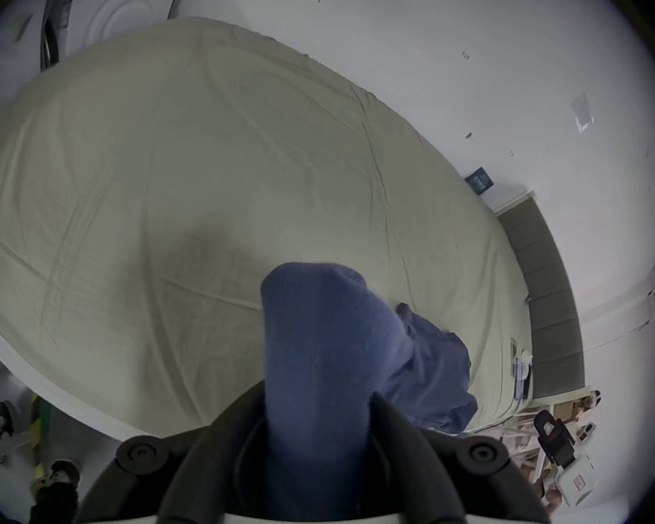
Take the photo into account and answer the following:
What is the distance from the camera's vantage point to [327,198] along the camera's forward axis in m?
0.337

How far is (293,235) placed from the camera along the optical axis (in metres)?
0.278

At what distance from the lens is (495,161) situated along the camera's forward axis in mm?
976

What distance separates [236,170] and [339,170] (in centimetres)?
19.0

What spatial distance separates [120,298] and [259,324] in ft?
0.474

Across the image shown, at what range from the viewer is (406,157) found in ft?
1.984

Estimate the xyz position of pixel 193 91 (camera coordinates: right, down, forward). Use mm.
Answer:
(-231, -309, 270)

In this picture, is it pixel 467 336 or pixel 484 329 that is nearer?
pixel 467 336

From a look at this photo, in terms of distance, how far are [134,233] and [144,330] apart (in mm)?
102

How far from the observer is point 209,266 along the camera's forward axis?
20.8 centimetres

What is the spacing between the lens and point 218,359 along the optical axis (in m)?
0.180

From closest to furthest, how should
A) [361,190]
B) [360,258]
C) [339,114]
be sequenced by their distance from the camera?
[360,258] < [361,190] < [339,114]

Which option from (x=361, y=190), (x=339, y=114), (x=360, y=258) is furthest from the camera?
(x=339, y=114)

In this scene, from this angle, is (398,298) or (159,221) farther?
(398,298)

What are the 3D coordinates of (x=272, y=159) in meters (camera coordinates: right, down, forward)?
(-0.080, -0.156, 0.307)

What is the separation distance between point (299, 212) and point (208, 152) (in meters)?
0.154

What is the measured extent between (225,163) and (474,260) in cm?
70.9

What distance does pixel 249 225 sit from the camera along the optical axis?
9.78 inches

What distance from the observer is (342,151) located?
1.361 ft

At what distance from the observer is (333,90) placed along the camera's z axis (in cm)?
55.7

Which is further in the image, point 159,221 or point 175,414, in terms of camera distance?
point 159,221

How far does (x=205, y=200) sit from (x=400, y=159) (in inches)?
20.99

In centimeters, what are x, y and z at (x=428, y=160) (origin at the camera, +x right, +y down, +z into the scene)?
(38.6, -38.5, 74.0)
